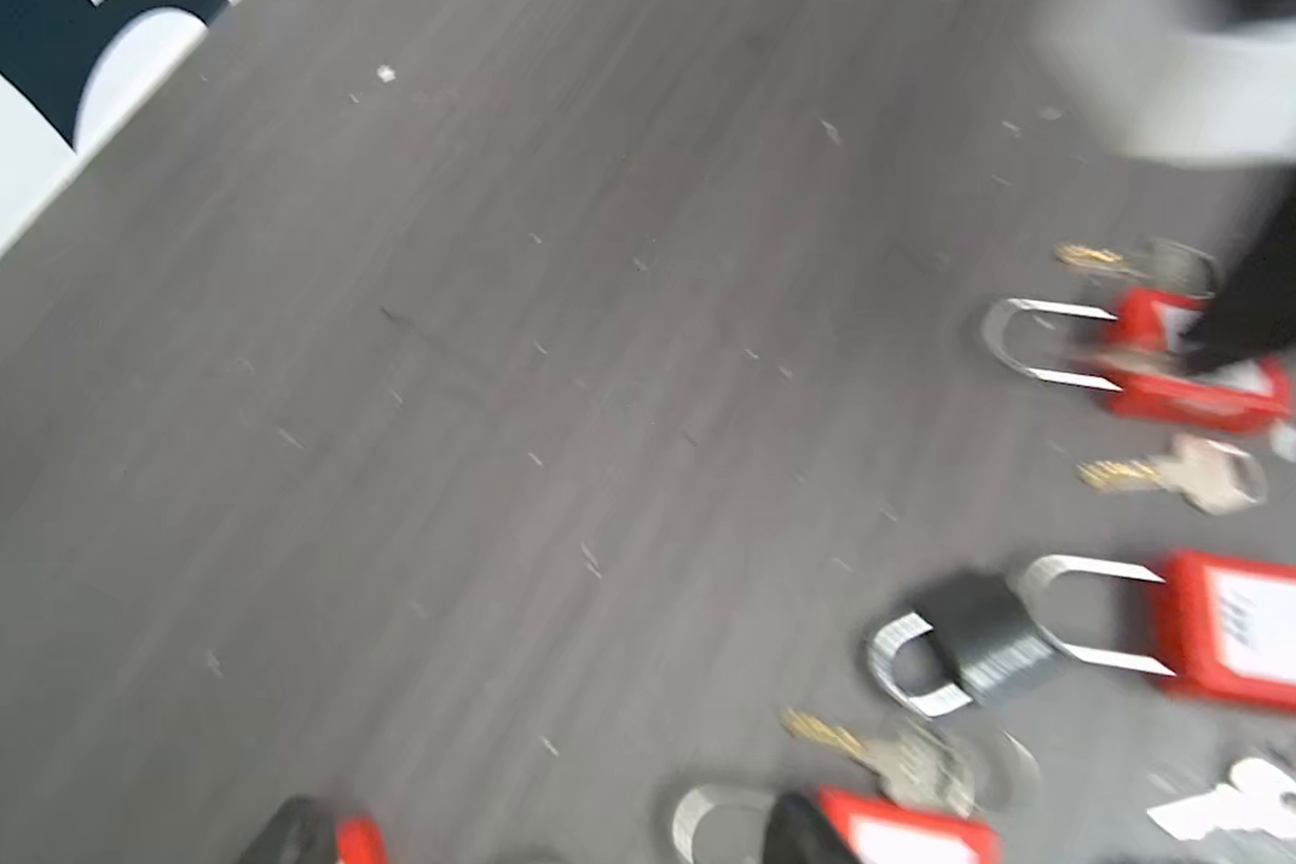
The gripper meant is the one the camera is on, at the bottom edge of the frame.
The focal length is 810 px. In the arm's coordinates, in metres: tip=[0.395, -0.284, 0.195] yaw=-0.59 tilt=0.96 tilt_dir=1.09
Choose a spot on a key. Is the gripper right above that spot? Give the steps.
Key: pixel (1214, 474)
Going straight down, the gripper lands at: (623, 846)
Gap right in the image ≈ 0.206 m
Gap up in the image ≈ 0.103 m
Image right, in the arm's axes = (cos(yaw), sin(yaw)) = (cos(-0.59), sin(-0.59)) = (0.831, -0.556)
Image up, in the arm's axes = (-sin(yaw), cos(yaw)) = (0.556, 0.831)
Move = gap right × image right + gap up × image up = 0.206 × (0.831, -0.556) + 0.103 × (0.556, 0.831) = (0.228, -0.029) m
Target = tip + move = (0.395, -0.284) + (0.228, -0.029) = (0.623, -0.313) m
Distance to move = √(0.228² + (-0.029)²) = 0.230 m
Lined up (within 0.02 m)? 0.230 ≥ 0.02, so no
